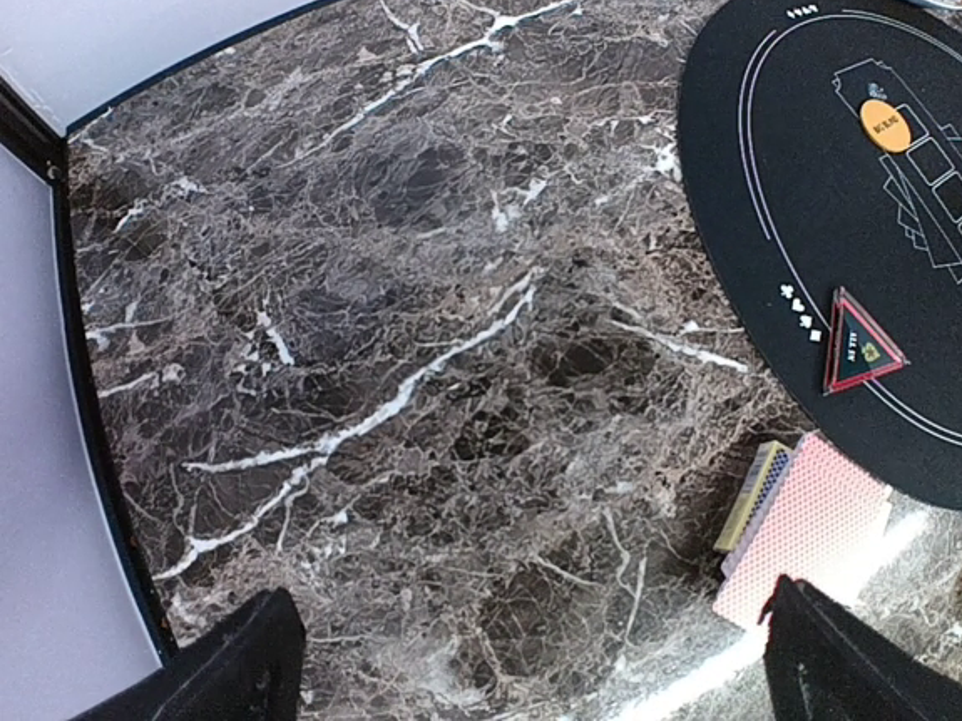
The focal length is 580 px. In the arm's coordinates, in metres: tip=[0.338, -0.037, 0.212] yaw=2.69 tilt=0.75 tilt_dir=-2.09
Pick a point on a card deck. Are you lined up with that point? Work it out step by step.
Card deck: pixel (820, 521)
Where the gripper would land, going straight down: (508, 551)
Gap right in the picture ~ 0.160 m
Gap up in the picture ~ 0.005 m
Picture right, in the arm's axes = (cos(yaw), sin(yaw)) = (cos(2.69), sin(2.69)) = (-0.900, 0.436)
Picture up, in the arm's axes = (-sin(yaw), cos(yaw)) = (-0.436, -0.900)
Move = gap right * picture right + gap up * picture up = 0.160 * (-0.900, 0.436) + 0.005 * (-0.436, -0.900) = (-0.146, 0.065) m
New position = tip + move = (0.338, -0.037) + (-0.146, 0.065) = (0.192, 0.028) m
Distance to move = sqrt((-0.146)**2 + 0.065**2) = 0.160 m
Lined up (within 0.02 m)? 0.160 >= 0.02, so no
